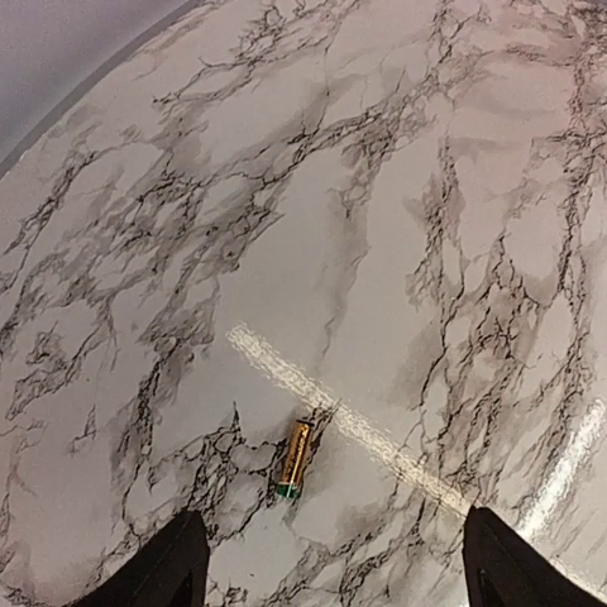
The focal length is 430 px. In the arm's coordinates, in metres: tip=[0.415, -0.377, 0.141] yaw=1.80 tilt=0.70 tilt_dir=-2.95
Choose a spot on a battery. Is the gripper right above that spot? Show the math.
Battery: pixel (290, 483)
Spot straight below the gripper: (330, 477)
Error right in the image ≈ -0.021 m
Error up in the image ≈ -0.002 m
Image right, in the arm's axes = (cos(yaw), sin(yaw)) = (cos(1.80), sin(1.80)) = (-0.227, 0.974)
Image up, in the arm's axes = (-sin(yaw), cos(yaw)) = (-0.974, -0.227)
Move = error right · image right + error up · image up = -0.021 · (-0.227, 0.974) + (-0.002) · (-0.974, -0.227) = (0.007, -0.020) m
Goal = tip + move = (0.415, -0.377) + (0.007, -0.020) = (0.422, -0.397) m
Length of the move = √(0.007² + (-0.020)²) = 0.021 m
Lined up (within 0.02 m)? 0.021 ≥ 0.02, so no
